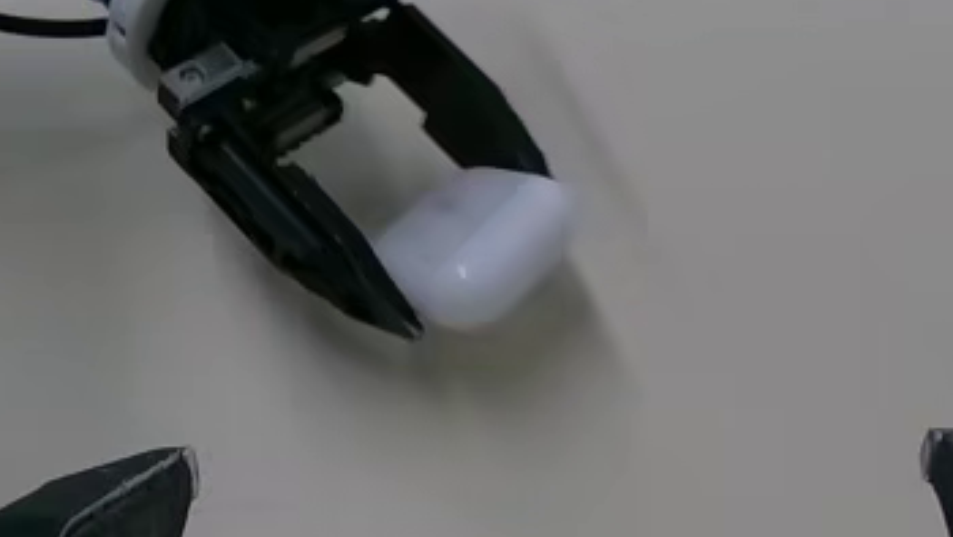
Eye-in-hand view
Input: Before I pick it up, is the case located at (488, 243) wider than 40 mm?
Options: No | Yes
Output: Yes
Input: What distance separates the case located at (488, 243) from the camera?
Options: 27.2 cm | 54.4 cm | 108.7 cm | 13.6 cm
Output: 27.2 cm
